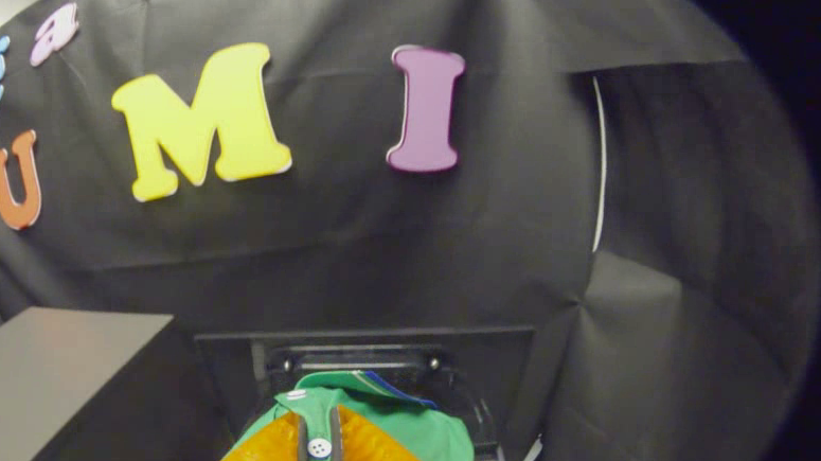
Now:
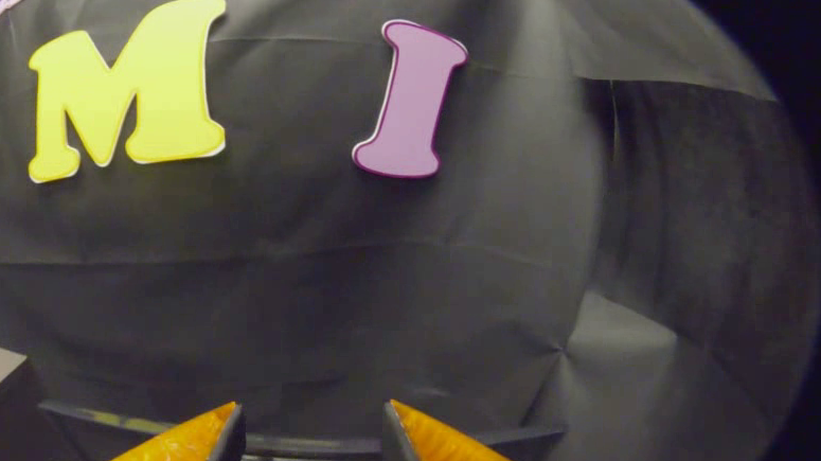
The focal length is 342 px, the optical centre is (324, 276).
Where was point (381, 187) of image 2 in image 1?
[414, 180]
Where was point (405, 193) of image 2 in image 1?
[433, 183]
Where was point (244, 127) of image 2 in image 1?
[302, 146]
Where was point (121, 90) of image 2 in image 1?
[203, 125]
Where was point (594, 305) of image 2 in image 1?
[605, 262]
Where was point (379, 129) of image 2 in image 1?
[405, 136]
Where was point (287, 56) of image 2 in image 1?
[325, 88]
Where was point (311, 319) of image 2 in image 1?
[374, 290]
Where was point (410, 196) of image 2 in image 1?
[438, 185]
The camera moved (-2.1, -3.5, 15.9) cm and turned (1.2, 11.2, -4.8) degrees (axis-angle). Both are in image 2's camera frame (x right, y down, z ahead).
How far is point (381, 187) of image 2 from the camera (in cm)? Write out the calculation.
Match in image 1: (414, 180)
Lens distortion: too large to triangulate
Estimated depth ≈ 49.8 cm
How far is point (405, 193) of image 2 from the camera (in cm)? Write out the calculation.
Match in image 1: (433, 183)
Lens distortion: too large to triangulate
Estimated depth ≈ 50.8 cm
